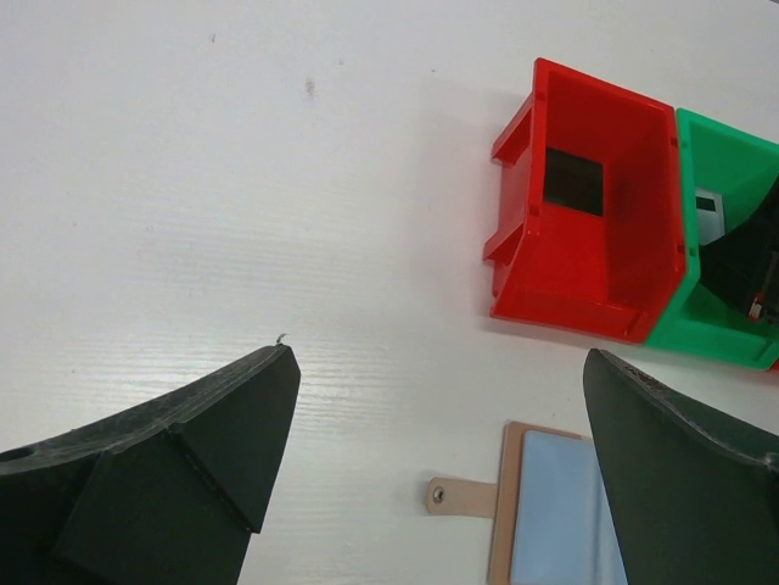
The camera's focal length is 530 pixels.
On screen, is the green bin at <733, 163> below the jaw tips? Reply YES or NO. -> NO
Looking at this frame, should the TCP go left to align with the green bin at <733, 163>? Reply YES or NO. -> NO
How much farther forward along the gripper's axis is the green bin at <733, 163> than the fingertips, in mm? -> approx. 289 millimetres
